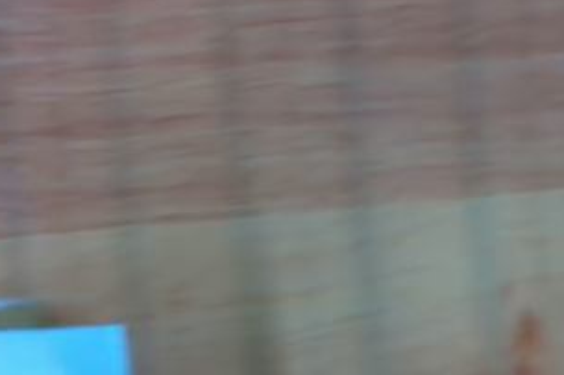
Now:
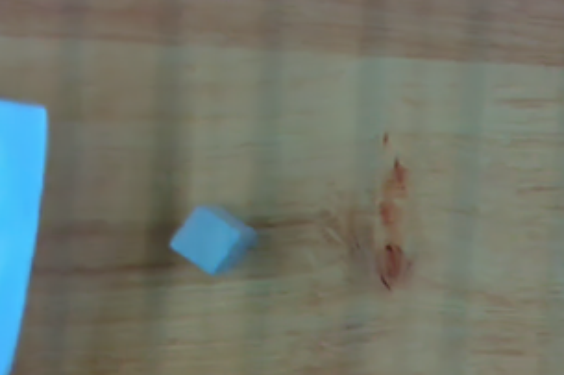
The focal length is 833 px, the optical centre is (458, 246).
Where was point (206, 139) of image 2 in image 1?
[299, 319]
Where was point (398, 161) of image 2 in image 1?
[528, 312]
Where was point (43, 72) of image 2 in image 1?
[101, 270]
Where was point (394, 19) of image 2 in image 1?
[499, 150]
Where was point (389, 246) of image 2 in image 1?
out of view
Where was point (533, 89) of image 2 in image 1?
out of view
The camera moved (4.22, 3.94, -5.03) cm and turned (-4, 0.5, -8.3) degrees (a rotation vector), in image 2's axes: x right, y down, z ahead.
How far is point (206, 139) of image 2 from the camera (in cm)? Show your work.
Same point in image 1: (299, 319)
Lens distortion: small
With the camera's turn undone = (299, 319) rotated by (4, -0.5, 8.3) degrees = (287, 237)
Parallax in y = 237 - 139 = 98 px
Pixels from centre = 237 - 246 = -9 px
Depth = (focal length * move down - pixels from centre * move ahead) / parallax = (833 * 3.94 - (-9) * (-5.03)) / 98 = (3282.02 - 45.27) / 98 = 3236.75 / 98 = 33.0 cm
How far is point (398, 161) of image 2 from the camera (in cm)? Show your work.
Same point in image 1: (528, 312)
Lens distortion: small
With the camera's turn undone = (528, 312) rotated by (4, -0.5, 8.3) degrees = (514, 263)
Parallax in x = 514 - 398 = 116 px
Pixels from centre = 514 - 458 = 56 px
Depth = (focal length * move right - pixels from centre * move ahead) / parallax = (833 * 4.22 - 56 * (-5.03)) / 116 = (3515.26 - (-281.68)) / 116 = 3796.94 / 116 = 32.7 cm
